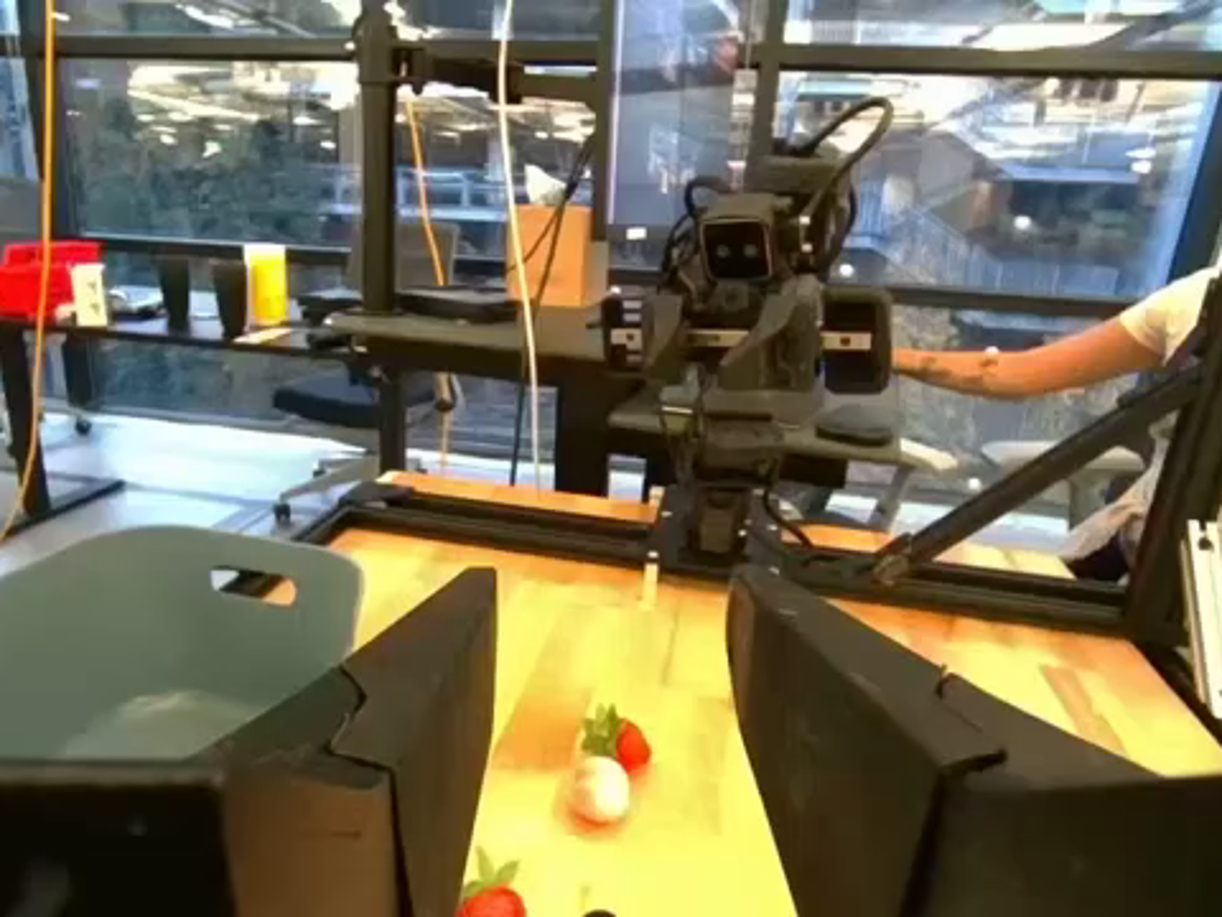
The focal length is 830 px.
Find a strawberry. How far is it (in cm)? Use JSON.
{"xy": [617, 739], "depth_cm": 49.8}
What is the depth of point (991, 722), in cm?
6.5
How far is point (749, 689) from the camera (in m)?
0.095
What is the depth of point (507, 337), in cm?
111.2
